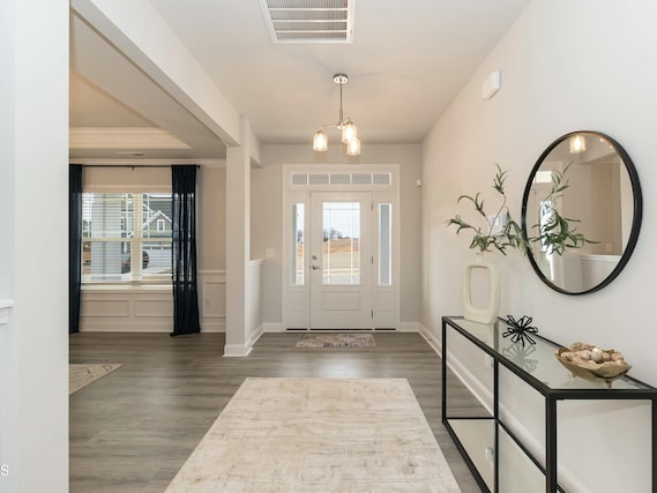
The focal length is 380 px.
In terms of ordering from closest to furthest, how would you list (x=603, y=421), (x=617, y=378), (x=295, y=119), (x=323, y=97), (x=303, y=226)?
(x=617, y=378), (x=603, y=421), (x=323, y=97), (x=295, y=119), (x=303, y=226)

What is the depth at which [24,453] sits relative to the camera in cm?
138

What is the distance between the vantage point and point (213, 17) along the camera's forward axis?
246 centimetres

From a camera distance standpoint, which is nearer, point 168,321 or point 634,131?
point 634,131

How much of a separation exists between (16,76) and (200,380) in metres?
2.88

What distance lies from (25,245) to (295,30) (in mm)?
2079

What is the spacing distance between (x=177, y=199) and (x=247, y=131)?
1800 millimetres

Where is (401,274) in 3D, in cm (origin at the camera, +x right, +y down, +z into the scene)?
(108, 41, 552)

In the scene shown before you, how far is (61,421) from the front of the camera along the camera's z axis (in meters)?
1.58

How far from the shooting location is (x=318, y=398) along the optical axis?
3.07 meters

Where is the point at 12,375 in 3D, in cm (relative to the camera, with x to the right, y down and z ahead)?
(-110, 45, 134)

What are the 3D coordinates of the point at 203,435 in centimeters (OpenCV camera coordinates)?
(-82, 125, 251)

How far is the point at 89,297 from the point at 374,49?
5.41 m

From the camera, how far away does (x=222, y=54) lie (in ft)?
9.63

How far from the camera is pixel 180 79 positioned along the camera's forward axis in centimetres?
276

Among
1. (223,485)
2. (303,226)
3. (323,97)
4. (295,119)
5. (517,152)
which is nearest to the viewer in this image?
(223,485)

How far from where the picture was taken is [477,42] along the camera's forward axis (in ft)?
8.77

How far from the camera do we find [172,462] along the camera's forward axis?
7.27 ft

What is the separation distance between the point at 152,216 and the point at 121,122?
150 centimetres

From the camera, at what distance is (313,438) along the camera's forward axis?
244cm

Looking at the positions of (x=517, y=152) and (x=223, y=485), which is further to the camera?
(x=517, y=152)

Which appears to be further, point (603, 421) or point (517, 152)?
point (517, 152)

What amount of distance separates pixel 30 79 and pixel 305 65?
2.05 metres
